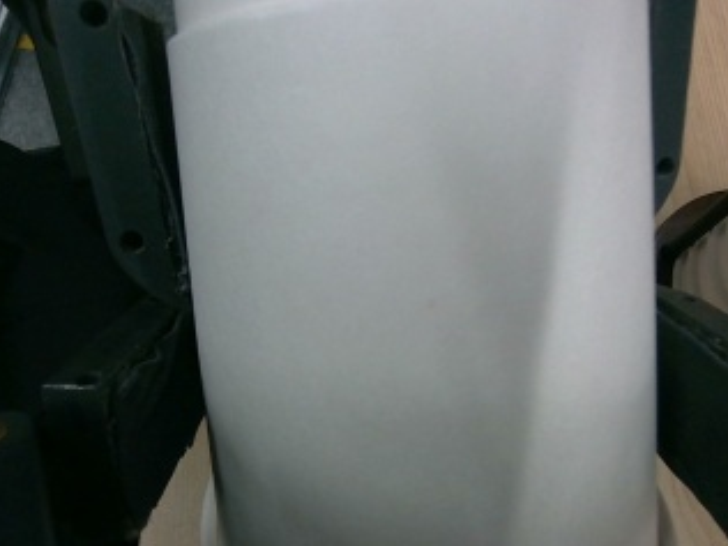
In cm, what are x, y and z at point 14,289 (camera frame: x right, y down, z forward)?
(-16.3, 0.8, 23.4)

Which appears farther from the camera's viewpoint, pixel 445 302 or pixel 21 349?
pixel 21 349

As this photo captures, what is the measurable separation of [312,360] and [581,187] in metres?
0.04

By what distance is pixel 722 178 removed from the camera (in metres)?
0.25

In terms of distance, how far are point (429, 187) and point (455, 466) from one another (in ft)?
0.10

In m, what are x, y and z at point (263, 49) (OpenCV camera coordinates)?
(-0.010, -0.023, 0.051)

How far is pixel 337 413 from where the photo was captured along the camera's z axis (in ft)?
0.18

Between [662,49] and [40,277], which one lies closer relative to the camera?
[662,49]

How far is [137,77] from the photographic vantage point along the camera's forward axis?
6.1 cm

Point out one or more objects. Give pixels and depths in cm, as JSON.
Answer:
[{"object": "cup wall", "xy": [411, 298], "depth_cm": 5.3}]

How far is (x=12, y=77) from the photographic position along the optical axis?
96.3cm

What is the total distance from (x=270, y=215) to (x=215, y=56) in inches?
0.72

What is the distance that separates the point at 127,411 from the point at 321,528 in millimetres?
28

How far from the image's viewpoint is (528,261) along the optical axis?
0.175ft

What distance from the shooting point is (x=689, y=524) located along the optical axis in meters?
0.20

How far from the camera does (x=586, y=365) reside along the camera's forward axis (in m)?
0.06

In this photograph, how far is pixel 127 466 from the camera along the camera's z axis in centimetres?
6.0
